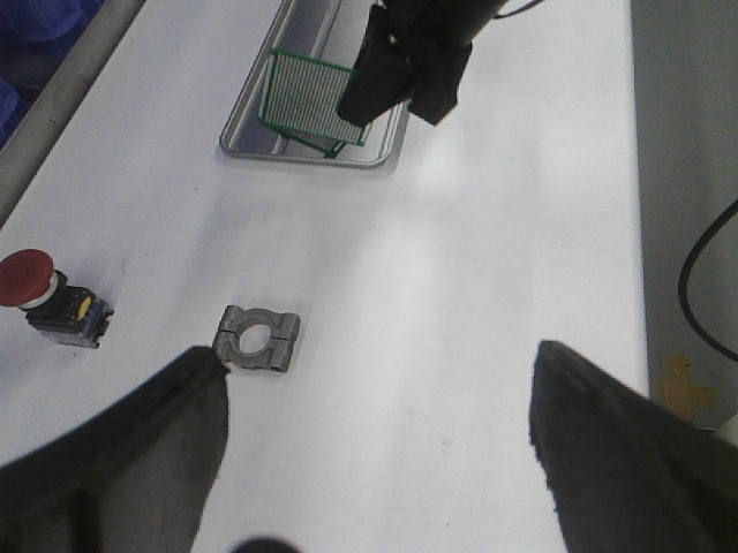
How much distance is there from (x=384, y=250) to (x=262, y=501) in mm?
180

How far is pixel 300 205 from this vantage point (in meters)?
0.44

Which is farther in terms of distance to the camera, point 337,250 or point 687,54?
point 687,54

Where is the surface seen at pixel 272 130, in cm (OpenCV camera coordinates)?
(-8.2, -10.1, 47.7)

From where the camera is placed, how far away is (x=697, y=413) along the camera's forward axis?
1.01 m

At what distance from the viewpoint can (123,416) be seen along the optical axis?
83 mm

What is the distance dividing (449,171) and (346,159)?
0.270 feet

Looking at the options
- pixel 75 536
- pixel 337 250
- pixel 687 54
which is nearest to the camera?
pixel 75 536

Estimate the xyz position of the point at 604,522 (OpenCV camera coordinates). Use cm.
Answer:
(3.5, 4.1, 8.5)

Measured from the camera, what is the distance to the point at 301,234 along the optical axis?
42.3cm

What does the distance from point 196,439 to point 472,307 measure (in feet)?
0.97

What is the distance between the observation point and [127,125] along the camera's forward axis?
509 mm

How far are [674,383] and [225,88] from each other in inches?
37.37

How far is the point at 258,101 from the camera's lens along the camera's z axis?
1.643ft

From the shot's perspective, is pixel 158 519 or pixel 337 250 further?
pixel 337 250

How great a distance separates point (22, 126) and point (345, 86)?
0.28 m

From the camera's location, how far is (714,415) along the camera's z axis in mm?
1005

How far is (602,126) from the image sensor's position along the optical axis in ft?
1.45

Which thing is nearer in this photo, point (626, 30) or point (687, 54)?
point (626, 30)

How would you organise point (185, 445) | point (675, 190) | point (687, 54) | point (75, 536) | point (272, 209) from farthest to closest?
point (687, 54), point (675, 190), point (272, 209), point (185, 445), point (75, 536)

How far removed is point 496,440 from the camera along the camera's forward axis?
1.076 feet

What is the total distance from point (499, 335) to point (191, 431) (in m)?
0.29

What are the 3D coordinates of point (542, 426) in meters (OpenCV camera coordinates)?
(0.033, 0.034, 0.110)
